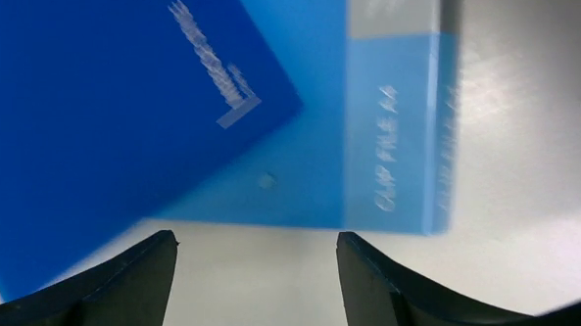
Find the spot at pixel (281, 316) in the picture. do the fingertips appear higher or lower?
Higher
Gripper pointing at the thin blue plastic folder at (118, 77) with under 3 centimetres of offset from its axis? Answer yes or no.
No
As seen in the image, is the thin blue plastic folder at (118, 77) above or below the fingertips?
Above
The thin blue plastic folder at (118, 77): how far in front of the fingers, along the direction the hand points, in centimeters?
Approximately 8.4 centimetres
